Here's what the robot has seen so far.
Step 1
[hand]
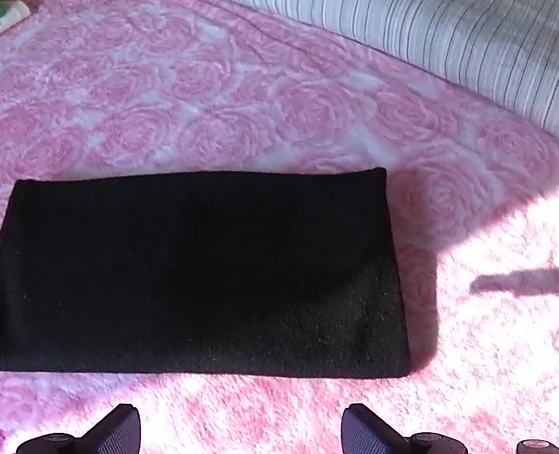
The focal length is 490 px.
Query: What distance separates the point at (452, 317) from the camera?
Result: 46.1 centimeters
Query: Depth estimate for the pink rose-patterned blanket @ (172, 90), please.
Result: 67.4 centimeters
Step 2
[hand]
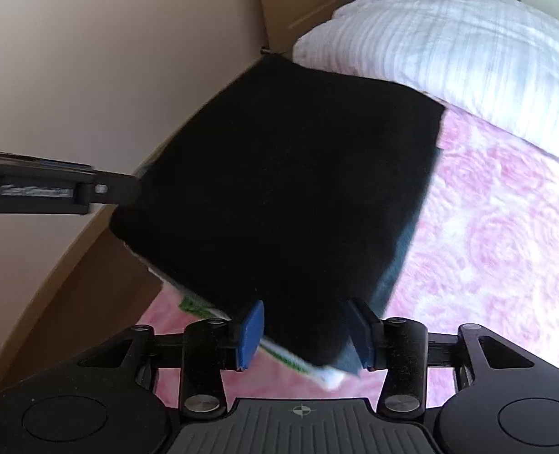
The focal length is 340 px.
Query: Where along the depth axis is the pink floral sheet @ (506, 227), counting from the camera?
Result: 41.5 centimeters
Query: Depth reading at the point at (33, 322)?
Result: 103.0 centimeters
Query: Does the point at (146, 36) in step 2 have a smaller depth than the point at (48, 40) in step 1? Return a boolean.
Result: false
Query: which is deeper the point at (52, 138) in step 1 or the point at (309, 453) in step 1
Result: the point at (52, 138) in step 1
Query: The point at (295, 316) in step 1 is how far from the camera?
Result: 43.7 centimeters
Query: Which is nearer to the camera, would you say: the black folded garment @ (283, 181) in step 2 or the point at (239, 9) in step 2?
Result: the black folded garment @ (283, 181) in step 2
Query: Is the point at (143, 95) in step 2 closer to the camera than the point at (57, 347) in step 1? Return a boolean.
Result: false
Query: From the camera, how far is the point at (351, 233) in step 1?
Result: 48.6 centimeters
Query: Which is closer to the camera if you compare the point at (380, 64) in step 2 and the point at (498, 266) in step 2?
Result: the point at (498, 266) in step 2
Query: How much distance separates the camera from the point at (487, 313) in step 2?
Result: 35.3 centimeters
